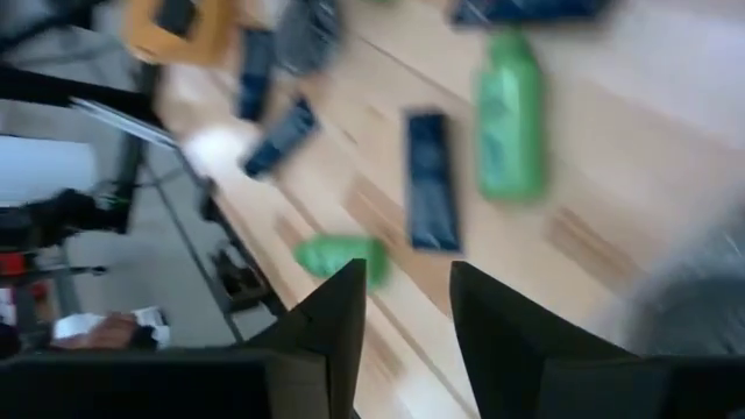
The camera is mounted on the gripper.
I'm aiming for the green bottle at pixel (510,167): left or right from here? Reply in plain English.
Right, as far as I can tell.

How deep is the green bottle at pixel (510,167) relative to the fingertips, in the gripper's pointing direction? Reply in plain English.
117mm or so.

